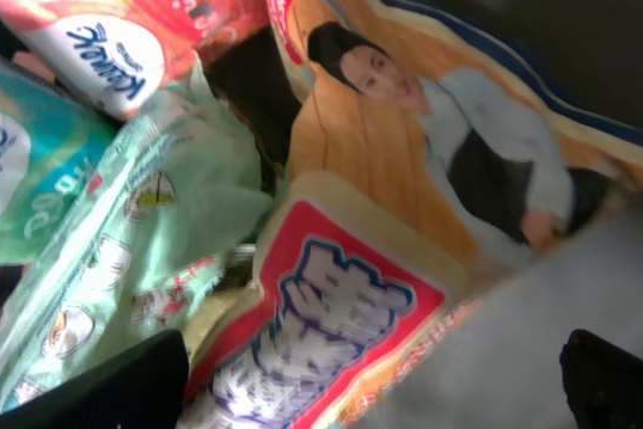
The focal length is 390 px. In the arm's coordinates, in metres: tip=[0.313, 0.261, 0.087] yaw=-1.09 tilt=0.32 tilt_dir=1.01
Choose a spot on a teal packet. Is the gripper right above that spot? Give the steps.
Teal packet: pixel (48, 138)
Spot straight below the gripper: (366, 352)
Offset right in the image ≈ -0.087 m
Offset up in the image ≈ 0.051 m
Image right, in the arm's axes = (cos(yaw), sin(yaw)) = (cos(-1.09), sin(-1.09)) = (0.462, -0.887)
Image up, in the arm's axes = (-sin(yaw), cos(yaw)) = (0.887, 0.462)
Move = offset right * image right + offset up * image up = -0.087 * (0.462, -0.887) + 0.051 * (0.887, 0.462) = (0.005, 0.101) m
Goal = tip + move = (0.313, 0.261) + (0.005, 0.101) = (0.318, 0.362) m
Distance to move = sqrt(0.005^2 + 0.101^2) = 0.101 m
Lined up (within 0.02 m)? 0.101 >= 0.02, so no
